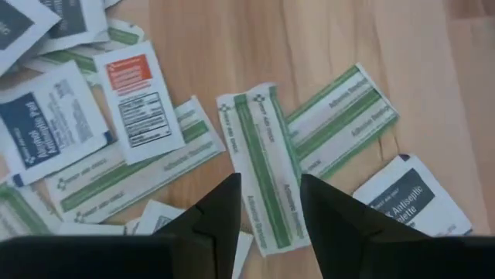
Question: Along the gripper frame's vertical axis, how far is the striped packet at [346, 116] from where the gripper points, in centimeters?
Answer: up: 1.8 cm

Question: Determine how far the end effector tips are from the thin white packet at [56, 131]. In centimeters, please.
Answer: 11.5 cm

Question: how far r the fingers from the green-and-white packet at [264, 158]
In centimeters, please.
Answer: 2.8 cm

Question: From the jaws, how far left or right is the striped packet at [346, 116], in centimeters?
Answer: right: 4.5 cm

